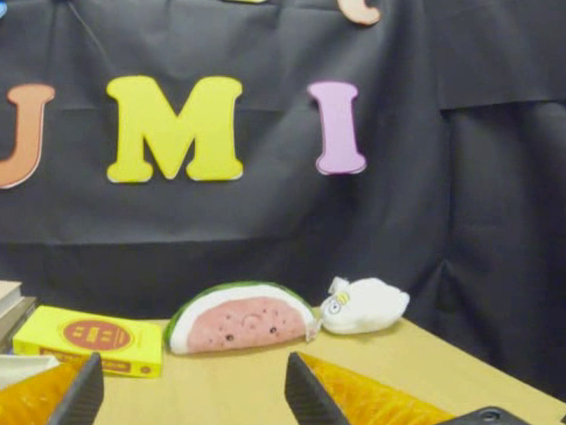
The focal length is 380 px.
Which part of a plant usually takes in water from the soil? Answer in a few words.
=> The roots
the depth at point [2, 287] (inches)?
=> 24 inches.
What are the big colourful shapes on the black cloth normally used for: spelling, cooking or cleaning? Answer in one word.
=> Spelling
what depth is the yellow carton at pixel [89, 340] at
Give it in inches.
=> 22 inches.
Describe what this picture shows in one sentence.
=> A gripper's orange-padded fingers point toward a wooden table holding a yellow box, a watermelon-slice plush and a white plush toy, in front of a black cloth decorated with colourful letters.
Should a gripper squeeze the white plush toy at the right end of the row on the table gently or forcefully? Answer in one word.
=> Gently
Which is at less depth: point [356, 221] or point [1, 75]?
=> Point [1, 75].
